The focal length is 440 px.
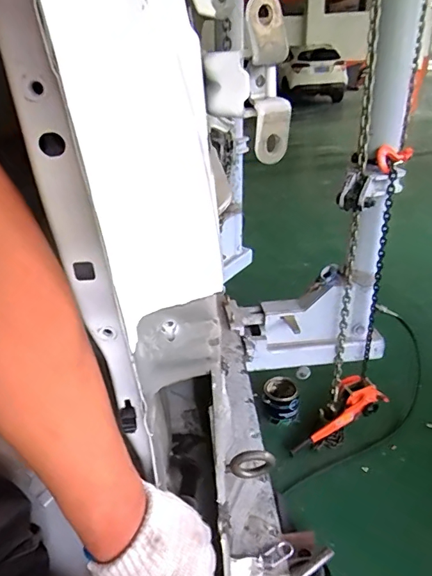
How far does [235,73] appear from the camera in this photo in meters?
0.323

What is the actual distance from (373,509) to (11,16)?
69.44 inches

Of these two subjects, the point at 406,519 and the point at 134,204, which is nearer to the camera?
the point at 134,204

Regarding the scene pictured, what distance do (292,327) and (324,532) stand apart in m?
0.732

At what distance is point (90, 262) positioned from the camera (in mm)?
318

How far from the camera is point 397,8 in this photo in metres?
1.527

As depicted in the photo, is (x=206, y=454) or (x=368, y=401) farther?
(x=368, y=401)

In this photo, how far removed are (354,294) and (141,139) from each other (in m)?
1.576

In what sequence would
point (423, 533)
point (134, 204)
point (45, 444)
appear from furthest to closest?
point (423, 533) → point (134, 204) → point (45, 444)

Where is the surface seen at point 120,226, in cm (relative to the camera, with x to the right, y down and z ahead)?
(-7.8, -5.0, 36.1)

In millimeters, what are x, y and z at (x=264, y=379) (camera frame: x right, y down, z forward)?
(226, 425, 2031)

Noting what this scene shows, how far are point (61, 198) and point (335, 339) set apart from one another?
164.5cm

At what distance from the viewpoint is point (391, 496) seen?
1.609 metres

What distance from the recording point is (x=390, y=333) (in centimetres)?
198.6

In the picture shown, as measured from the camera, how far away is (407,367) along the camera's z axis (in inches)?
76.62

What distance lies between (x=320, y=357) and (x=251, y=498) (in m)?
0.852

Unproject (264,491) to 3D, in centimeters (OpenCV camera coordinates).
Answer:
(12.0, 51.1, 108.8)

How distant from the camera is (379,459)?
69.18 inches

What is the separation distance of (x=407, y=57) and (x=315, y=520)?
1663mm

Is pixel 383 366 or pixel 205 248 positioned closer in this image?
pixel 205 248

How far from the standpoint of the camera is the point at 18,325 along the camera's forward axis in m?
0.280

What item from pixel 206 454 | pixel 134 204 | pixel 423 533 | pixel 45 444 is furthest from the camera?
pixel 423 533

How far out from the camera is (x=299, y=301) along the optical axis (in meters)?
1.792
